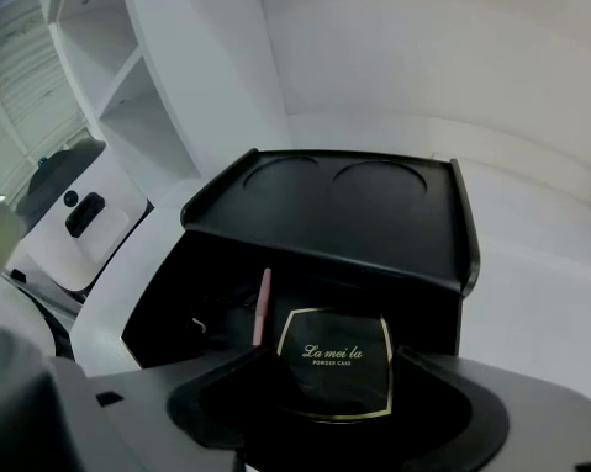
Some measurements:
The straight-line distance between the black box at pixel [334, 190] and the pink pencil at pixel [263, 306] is 12cm.
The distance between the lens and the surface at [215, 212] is 18cm.
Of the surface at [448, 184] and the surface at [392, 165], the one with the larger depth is the surface at [392, 165].
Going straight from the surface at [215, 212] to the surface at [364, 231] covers 14cm.
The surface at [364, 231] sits 12cm from the camera.
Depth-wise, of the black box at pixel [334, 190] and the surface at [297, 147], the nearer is the black box at pixel [334, 190].
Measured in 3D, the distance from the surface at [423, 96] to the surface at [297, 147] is 26cm.
